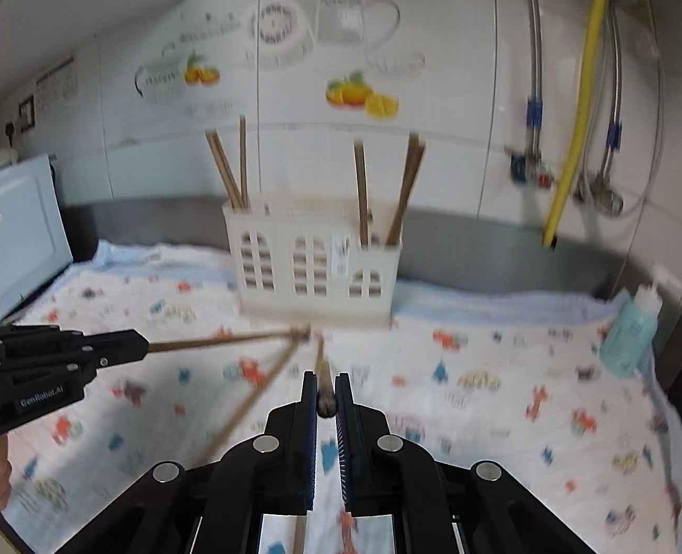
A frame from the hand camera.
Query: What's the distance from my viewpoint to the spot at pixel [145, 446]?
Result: 21.9 cm
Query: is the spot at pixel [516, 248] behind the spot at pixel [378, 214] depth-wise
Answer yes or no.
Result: yes
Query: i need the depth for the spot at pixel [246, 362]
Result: 32.5 cm
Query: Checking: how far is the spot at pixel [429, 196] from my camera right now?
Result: 44.5 cm
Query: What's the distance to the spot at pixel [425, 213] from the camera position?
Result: 44.0 cm
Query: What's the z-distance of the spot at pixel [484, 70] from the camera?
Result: 34.0 cm
